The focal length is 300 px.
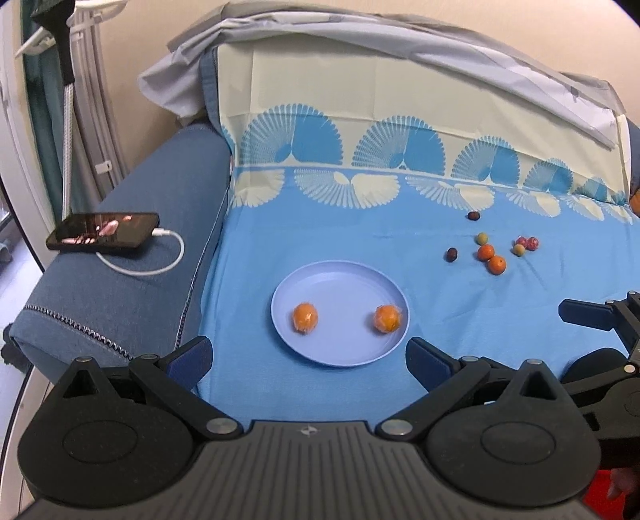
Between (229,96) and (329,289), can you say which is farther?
(229,96)

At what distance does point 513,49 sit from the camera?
589 mm

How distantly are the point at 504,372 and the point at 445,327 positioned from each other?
360mm

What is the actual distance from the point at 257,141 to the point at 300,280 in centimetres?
41.6

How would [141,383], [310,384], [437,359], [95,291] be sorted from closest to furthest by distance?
1. [141,383]
2. [437,359]
3. [95,291]
4. [310,384]

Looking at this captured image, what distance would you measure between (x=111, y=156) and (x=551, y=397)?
3.767ft

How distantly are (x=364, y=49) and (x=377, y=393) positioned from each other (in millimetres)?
751

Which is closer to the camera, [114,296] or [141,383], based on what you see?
[141,383]

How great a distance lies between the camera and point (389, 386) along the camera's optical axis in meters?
0.347

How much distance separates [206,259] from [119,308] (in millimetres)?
242

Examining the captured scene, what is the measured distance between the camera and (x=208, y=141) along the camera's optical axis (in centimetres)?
63.4

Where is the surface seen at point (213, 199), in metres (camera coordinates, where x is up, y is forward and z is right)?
(0.133, 0.556, -0.195)

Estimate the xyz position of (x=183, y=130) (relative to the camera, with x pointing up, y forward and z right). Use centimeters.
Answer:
(36.5, 68.4, -34.4)

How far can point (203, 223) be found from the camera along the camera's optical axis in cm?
49.9

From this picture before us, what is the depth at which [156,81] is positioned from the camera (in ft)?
1.866

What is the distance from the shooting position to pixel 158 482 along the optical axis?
0.126ft

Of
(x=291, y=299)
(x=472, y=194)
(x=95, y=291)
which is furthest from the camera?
(x=472, y=194)

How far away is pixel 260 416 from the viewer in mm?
319

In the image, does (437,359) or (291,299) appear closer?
(437,359)

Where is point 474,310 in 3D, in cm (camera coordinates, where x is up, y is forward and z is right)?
(-7.2, 43.3, 26.6)

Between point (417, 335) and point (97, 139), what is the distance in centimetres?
93.6

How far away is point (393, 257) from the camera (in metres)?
0.545

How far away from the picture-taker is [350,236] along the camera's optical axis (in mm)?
594
